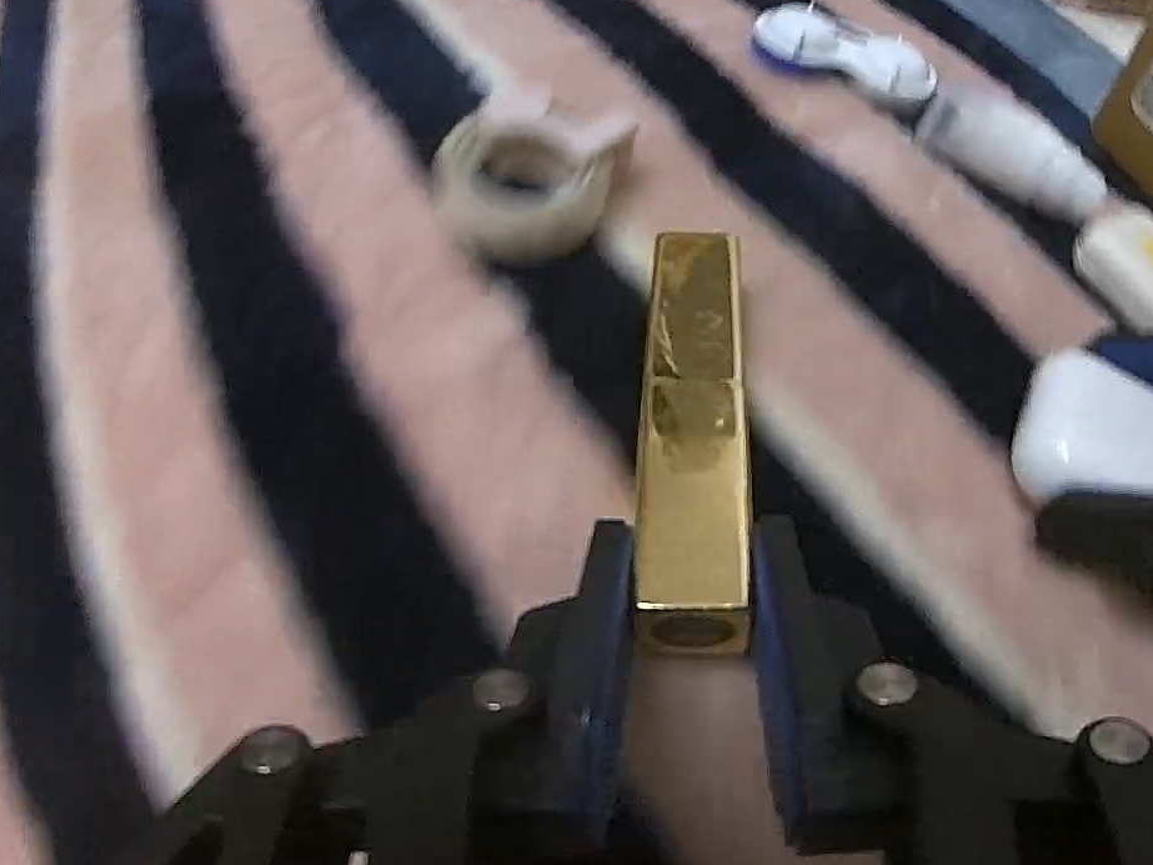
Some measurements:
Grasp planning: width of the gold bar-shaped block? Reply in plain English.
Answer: About 1.9 cm across.
